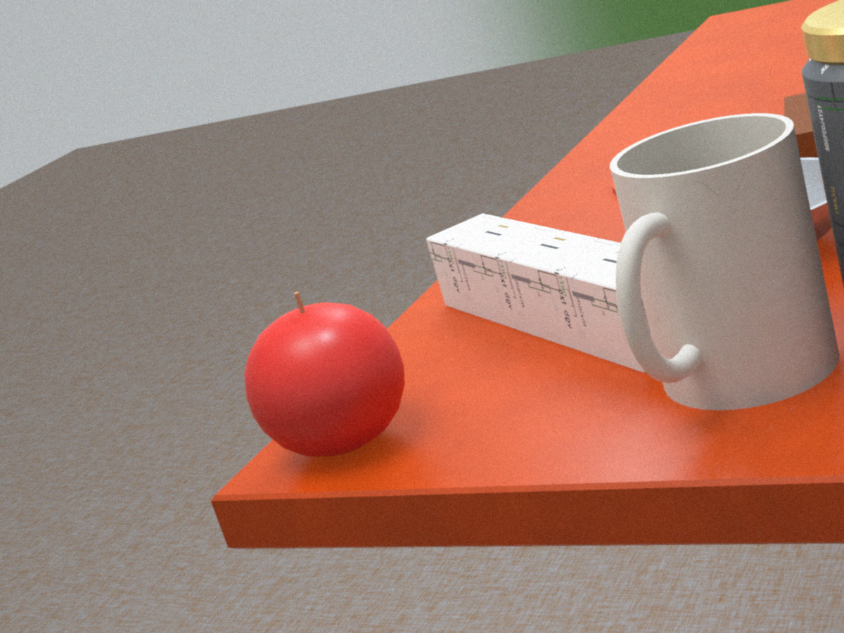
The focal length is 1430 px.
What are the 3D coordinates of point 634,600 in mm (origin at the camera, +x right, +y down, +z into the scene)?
(281, 376, 1894)

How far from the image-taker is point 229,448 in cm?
278.2

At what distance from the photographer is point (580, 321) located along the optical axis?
0.706m

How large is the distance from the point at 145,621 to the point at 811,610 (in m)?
1.023

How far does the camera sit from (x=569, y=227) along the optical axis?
91.7 cm

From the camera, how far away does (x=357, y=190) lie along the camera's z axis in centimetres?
445.0

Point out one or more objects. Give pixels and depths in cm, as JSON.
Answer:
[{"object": "mug", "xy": [722, 264], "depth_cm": 58.8}]

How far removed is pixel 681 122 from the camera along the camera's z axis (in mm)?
1084

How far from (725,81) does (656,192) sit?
615mm

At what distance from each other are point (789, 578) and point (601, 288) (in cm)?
127.7

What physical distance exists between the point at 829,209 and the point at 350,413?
228 mm

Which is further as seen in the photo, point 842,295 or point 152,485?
point 152,485

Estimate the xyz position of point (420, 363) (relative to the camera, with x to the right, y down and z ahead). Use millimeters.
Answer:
(-1, 25, 767)

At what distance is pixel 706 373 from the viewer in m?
0.611

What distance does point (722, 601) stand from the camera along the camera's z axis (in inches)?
72.21

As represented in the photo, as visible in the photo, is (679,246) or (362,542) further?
(362,542)

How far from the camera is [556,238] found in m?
0.757

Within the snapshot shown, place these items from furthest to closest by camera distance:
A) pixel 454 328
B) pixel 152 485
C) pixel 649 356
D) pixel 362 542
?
pixel 152 485
pixel 454 328
pixel 362 542
pixel 649 356
